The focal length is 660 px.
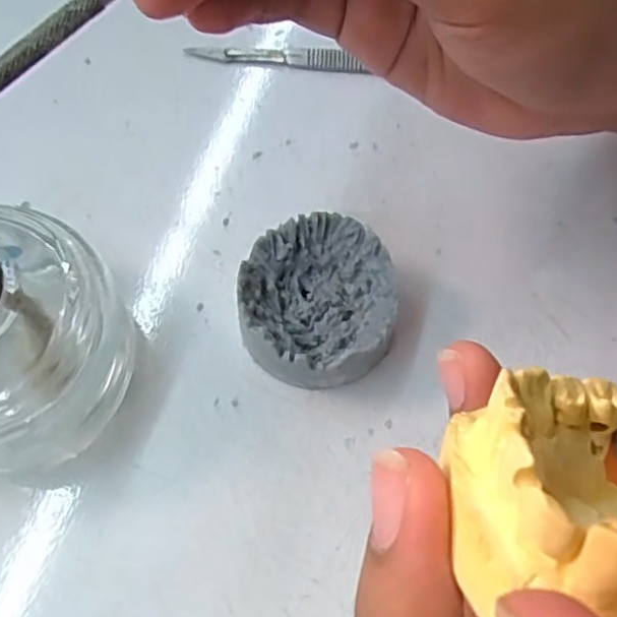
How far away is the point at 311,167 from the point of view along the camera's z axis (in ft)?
0.840

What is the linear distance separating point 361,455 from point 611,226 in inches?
5.20

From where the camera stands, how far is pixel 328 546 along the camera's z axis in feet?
0.657

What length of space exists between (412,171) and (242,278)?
9.1 cm

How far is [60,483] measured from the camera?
0.668 feet

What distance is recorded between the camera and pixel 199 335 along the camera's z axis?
225 millimetres

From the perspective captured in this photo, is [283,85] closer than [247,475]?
No

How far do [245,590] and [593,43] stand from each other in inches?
6.93

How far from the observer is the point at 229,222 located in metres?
0.244

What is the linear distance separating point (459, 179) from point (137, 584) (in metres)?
0.181

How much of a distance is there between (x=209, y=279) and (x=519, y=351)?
0.366 ft

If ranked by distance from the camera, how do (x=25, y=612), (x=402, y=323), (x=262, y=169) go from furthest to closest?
(x=262, y=169) > (x=402, y=323) > (x=25, y=612)

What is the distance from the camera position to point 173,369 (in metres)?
0.219

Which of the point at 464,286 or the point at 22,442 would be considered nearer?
the point at 22,442

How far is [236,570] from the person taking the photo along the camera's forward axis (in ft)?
0.648

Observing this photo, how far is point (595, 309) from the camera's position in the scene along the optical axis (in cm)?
23.6

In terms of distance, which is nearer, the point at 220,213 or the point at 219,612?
the point at 219,612

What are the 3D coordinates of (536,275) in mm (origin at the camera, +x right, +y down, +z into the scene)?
(84, -12, 240)

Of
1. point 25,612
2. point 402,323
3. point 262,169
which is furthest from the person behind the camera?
point 262,169

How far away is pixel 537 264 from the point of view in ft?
0.797

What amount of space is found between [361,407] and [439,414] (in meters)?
0.026

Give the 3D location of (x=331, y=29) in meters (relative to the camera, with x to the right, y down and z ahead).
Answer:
(0.007, -0.079, 0.185)

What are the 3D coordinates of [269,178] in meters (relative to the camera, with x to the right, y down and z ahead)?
(-0.015, -0.050, 0.253)
